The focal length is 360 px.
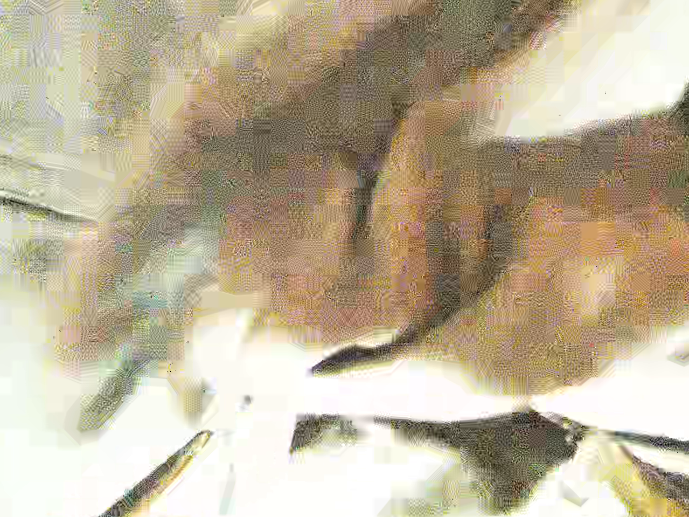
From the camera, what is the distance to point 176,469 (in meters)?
0.082

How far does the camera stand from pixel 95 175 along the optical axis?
4.64 inches

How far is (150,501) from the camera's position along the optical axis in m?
0.076

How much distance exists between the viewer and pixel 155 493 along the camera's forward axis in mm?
77

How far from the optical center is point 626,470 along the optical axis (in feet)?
0.232

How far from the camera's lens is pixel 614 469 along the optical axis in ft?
0.246
